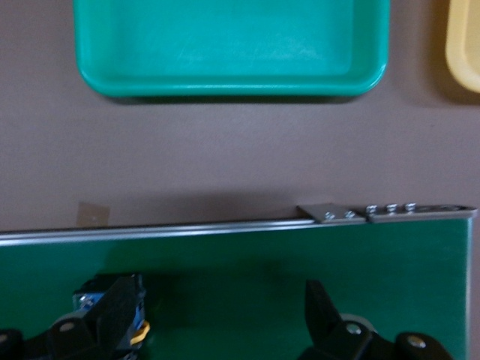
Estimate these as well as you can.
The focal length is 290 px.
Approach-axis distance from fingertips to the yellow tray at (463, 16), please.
8.4 cm or so.
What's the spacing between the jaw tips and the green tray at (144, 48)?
It measures 21.1 cm.
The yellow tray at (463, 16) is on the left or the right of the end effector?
The answer is right.
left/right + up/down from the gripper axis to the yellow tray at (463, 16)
Move 18.7 cm to the right and 18.1 cm up.
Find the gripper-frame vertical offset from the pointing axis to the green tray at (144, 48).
The up/down move of the end effector in its own frame that lines it up with the green tray at (144, 48) is 16.5 cm up.
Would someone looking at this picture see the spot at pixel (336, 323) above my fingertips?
No.
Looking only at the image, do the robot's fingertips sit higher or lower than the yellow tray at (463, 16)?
In the image, the robot's fingertips appear lower than the yellow tray at (463, 16).
